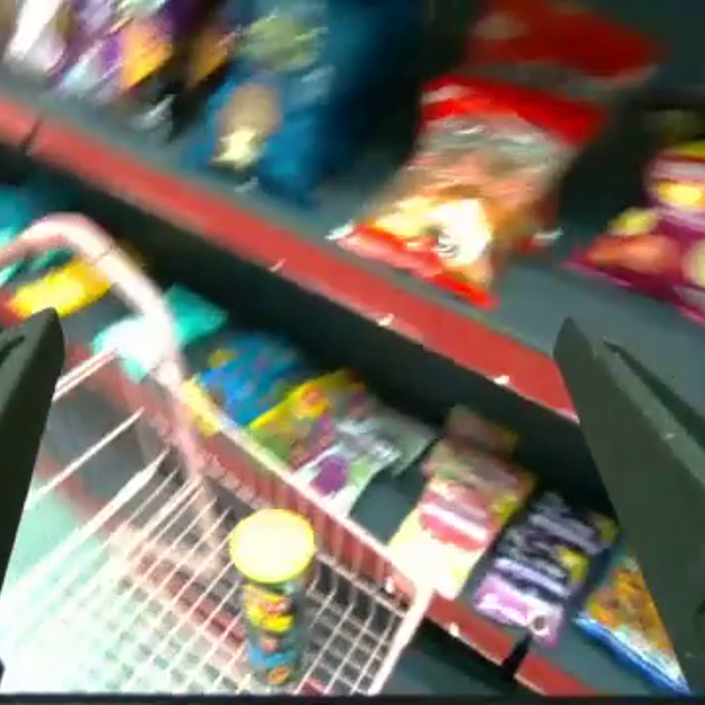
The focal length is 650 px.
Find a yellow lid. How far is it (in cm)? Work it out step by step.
Pixel: (273, 547)
Endpoints: (230, 546), (316, 546)
Span in the image = 316 − 230 = 86 px
Real span ≈ 7.4 cm
Distance = focal length × real span ÷ span in the image = 650 × 7.4 ÷ 86 = 55.9 cm
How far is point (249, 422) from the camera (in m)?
1.001
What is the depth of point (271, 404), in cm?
103.9
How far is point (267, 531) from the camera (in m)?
0.560
